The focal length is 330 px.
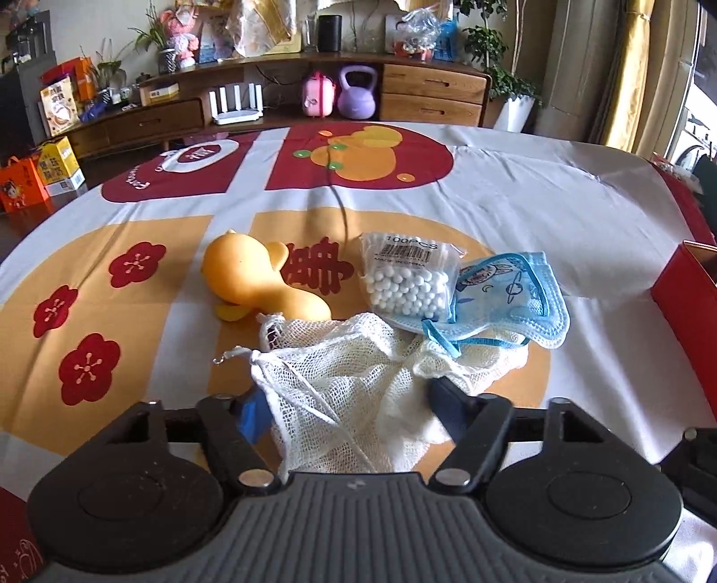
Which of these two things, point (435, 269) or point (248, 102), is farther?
point (248, 102)

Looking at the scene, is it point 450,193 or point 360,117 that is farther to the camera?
point 360,117

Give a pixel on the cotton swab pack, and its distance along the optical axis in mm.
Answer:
(410, 278), 174 mm

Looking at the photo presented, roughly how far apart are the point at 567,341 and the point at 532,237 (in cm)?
12.1

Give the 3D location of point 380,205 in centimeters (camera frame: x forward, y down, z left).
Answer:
(29.1, -8.3, -2.2)

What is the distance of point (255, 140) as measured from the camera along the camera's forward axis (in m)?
0.398

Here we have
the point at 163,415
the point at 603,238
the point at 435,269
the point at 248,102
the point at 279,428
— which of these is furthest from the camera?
the point at 248,102

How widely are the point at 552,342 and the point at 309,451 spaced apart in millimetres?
130

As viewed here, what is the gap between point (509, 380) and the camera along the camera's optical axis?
17.3 centimetres

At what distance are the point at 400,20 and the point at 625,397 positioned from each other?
1757 millimetres

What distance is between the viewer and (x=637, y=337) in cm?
19.4

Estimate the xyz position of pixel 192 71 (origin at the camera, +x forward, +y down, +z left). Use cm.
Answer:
(117.9, -106.9, 77.0)

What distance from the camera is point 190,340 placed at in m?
0.183

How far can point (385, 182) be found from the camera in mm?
323

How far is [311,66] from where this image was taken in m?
1.374

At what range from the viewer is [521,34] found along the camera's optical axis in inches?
45.19

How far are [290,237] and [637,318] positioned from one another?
11.87 inches

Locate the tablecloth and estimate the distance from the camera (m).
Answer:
(560, 211), 0.317 m

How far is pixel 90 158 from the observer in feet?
4.423
